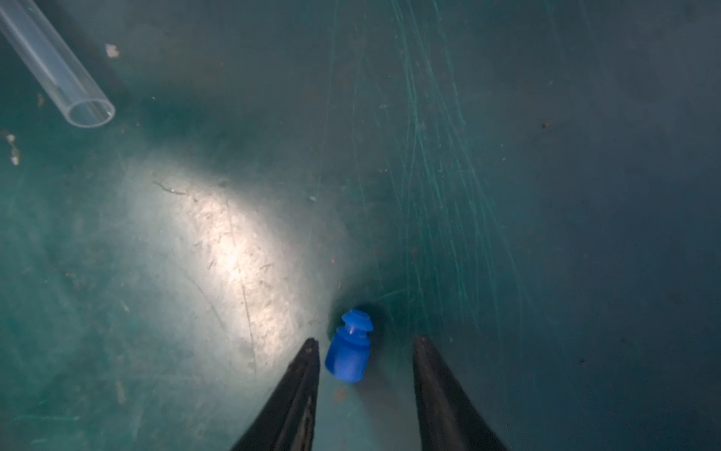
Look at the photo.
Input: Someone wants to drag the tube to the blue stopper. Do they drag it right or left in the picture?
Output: right
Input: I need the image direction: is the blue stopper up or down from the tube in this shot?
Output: down
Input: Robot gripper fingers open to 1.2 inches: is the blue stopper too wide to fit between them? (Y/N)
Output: N
